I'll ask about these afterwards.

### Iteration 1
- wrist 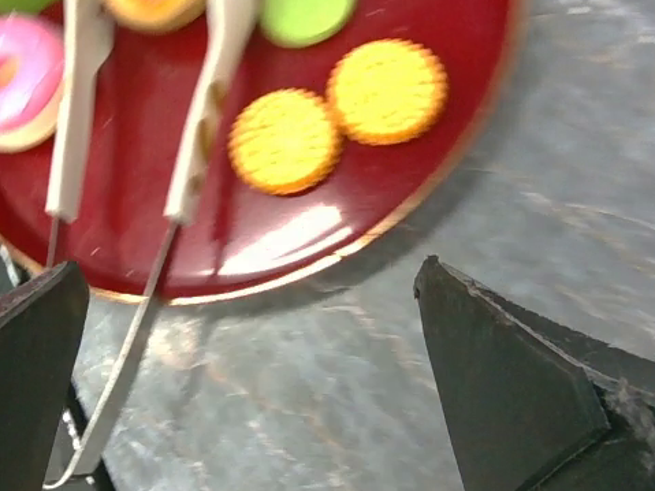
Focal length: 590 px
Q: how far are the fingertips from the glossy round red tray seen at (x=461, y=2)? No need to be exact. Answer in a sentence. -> Distance is 19 cm.

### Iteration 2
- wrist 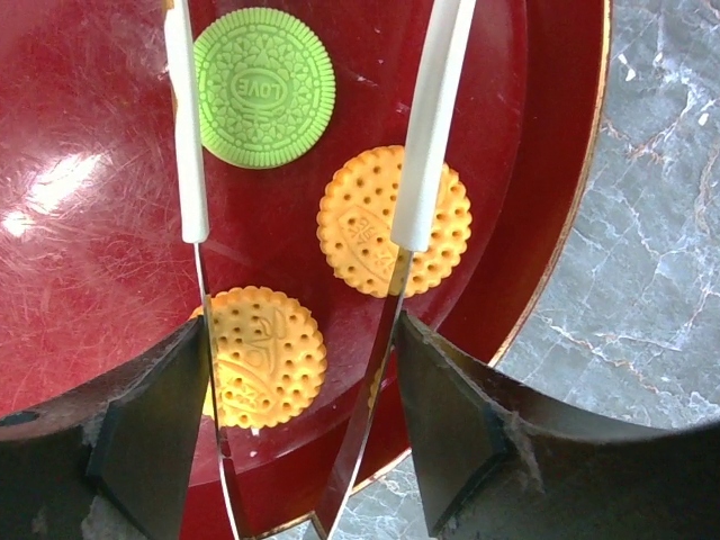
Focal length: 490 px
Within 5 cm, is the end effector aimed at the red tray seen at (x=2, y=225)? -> No.
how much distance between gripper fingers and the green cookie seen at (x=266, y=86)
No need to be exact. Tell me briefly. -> Close to 7 cm.

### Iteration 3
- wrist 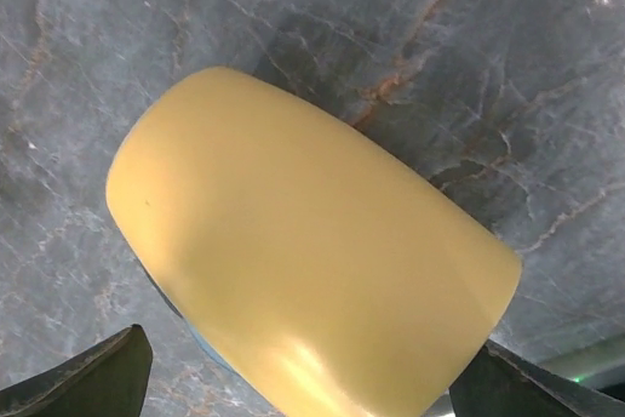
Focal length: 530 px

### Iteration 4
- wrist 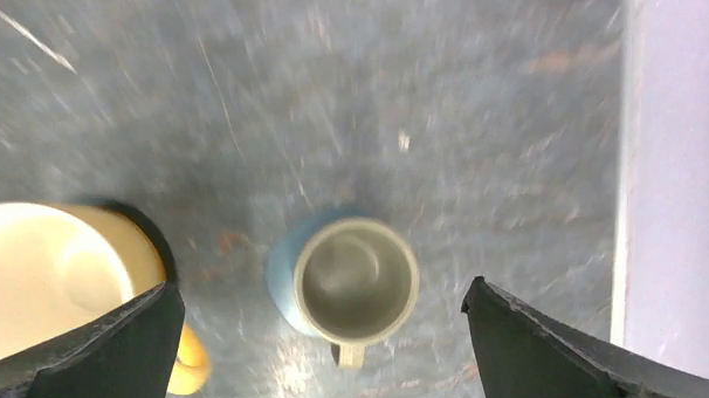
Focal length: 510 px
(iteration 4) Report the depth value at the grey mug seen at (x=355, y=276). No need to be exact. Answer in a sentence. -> I'd estimate 32 cm.
